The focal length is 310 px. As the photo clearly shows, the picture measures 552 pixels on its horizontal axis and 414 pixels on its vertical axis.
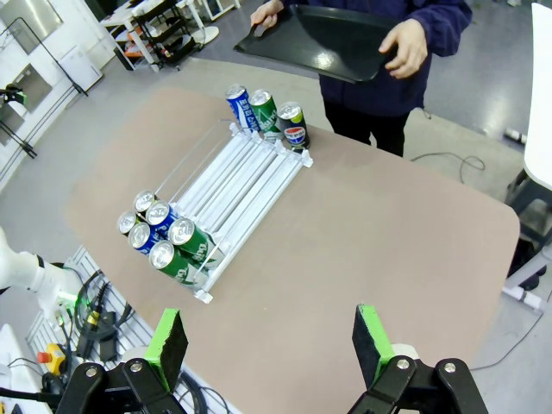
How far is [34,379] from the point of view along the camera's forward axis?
0.724 meters

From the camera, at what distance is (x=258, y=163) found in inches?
28.41

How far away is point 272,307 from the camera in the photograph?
561 mm

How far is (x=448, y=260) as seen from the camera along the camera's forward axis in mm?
508

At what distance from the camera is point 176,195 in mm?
756

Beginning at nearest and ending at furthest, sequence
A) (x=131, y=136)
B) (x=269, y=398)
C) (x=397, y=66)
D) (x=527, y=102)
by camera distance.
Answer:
(x=269, y=398)
(x=397, y=66)
(x=131, y=136)
(x=527, y=102)

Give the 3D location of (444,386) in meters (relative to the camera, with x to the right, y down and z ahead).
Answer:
(0.052, 0.053, 0.077)

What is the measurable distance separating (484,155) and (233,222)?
1573mm

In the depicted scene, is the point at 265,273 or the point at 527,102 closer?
the point at 265,273

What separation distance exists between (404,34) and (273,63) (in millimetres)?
2075

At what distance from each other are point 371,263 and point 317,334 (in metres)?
0.159

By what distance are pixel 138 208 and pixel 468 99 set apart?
6.724 feet

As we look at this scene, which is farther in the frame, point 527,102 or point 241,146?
point 527,102

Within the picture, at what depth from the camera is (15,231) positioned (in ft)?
8.032

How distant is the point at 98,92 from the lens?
313.0 centimetres

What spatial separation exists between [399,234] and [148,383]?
21.55 inches

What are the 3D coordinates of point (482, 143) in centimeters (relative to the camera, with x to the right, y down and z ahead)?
(121.0, -41.9, 154.1)

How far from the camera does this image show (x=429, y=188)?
1.911 feet

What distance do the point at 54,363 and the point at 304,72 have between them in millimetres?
2318

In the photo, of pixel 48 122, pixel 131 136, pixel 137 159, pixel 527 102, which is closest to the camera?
pixel 137 159

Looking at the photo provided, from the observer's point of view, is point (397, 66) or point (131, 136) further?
point (131, 136)

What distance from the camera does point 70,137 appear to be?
9.318 ft

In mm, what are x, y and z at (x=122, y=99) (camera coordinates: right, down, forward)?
(-1577, -1180, 2806)
